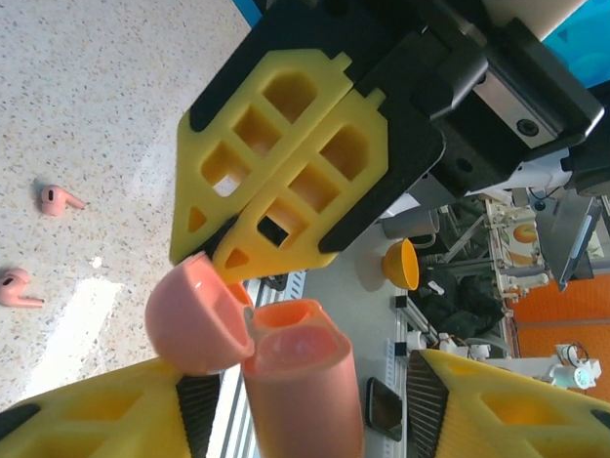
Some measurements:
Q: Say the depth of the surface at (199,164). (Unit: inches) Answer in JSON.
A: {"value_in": 3.6}
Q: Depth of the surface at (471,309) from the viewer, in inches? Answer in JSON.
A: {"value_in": 65.2}
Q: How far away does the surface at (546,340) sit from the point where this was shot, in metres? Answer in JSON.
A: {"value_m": 3.427}
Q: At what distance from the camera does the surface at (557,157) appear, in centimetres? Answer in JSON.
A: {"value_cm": 34.8}
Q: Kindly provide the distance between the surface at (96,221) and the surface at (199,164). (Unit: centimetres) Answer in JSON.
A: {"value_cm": 26.2}
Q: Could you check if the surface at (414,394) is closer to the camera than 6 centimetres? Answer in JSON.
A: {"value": false}
